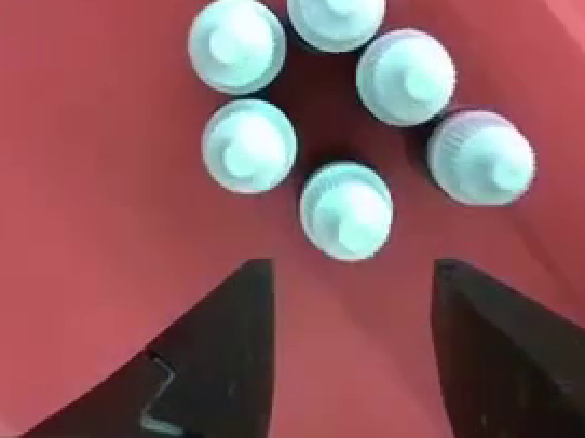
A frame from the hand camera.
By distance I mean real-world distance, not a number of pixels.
the spot at (255, 175) distance from the spot at (206, 193) ... 0.05 metres
the spot at (113, 154) camera range ... 0.17 metres
depth order the spot at (564, 11) vs the spot at (255, 175) - farther ... The spot at (564, 11)
